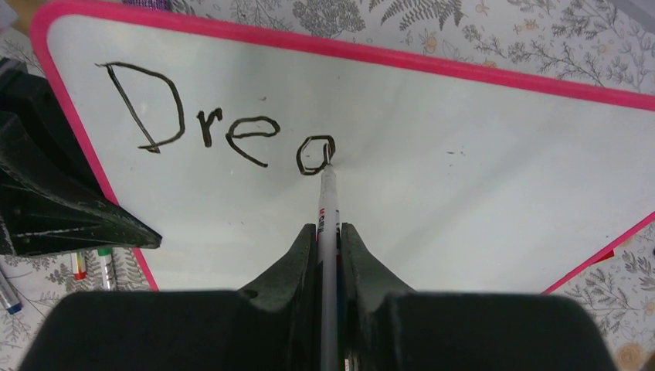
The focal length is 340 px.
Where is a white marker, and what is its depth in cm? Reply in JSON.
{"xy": [326, 233], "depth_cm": 13.1}
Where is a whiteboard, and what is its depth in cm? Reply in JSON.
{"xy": [497, 174], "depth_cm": 18.7}
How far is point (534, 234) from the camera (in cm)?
22.8
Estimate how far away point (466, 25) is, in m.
0.364
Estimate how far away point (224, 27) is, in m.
0.132
